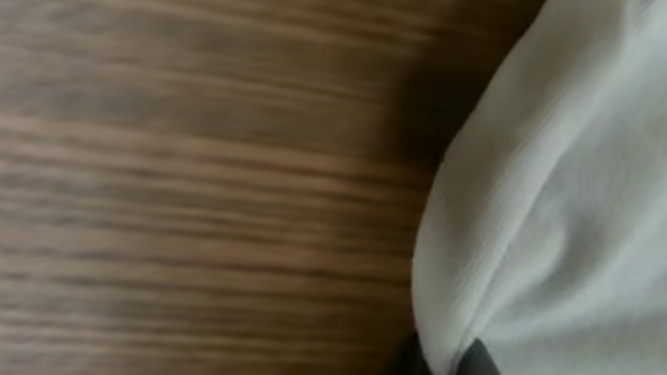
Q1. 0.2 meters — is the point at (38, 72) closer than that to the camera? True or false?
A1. true

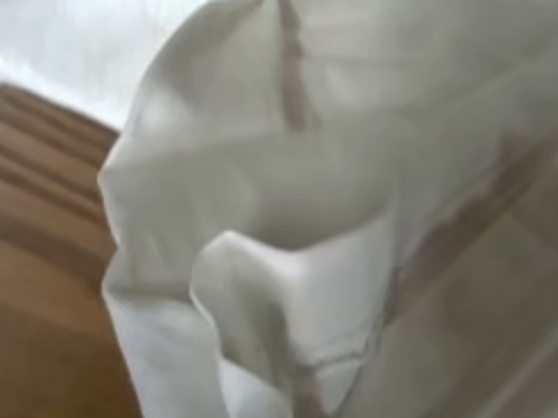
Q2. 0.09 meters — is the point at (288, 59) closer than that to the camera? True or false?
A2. false

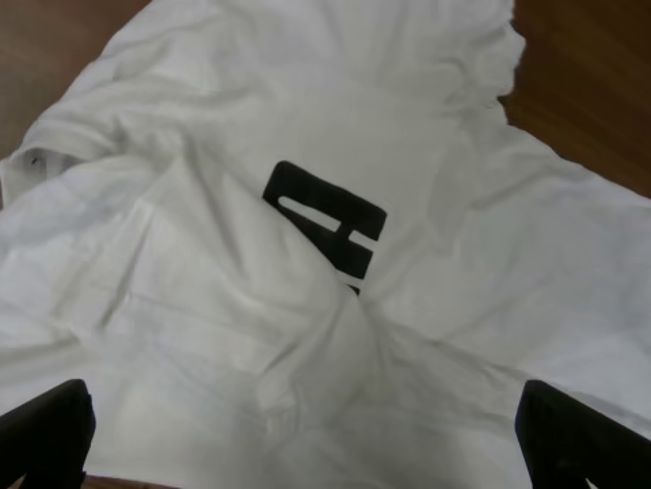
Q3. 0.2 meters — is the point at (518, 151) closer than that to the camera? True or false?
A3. false

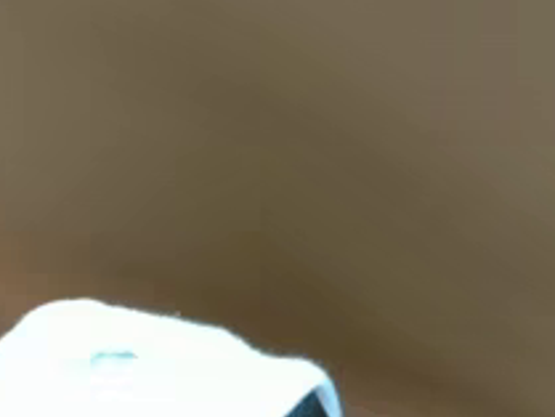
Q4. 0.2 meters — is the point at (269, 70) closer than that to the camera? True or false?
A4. false

